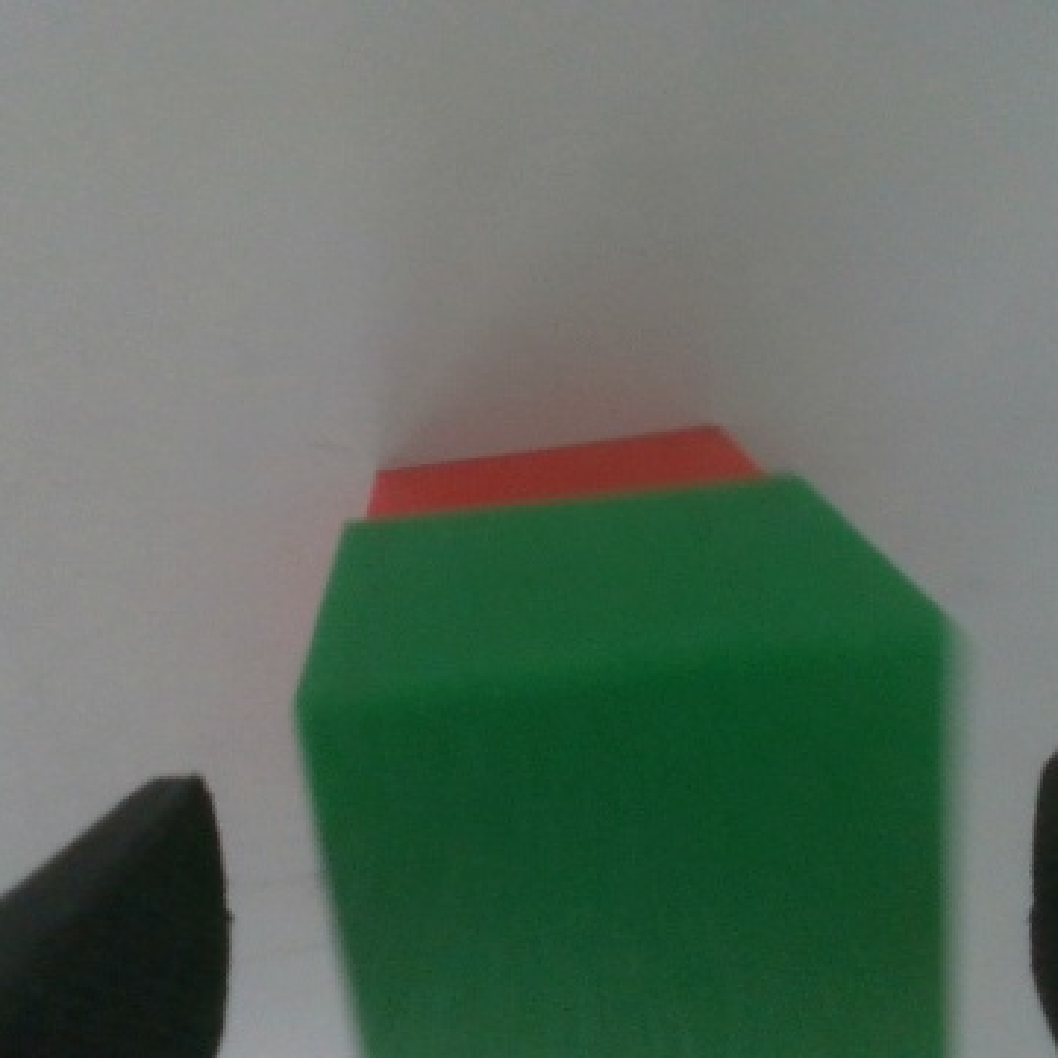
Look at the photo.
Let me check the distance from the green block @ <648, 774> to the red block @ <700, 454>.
around 6.4 centimeters

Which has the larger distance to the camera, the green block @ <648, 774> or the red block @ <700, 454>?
the red block

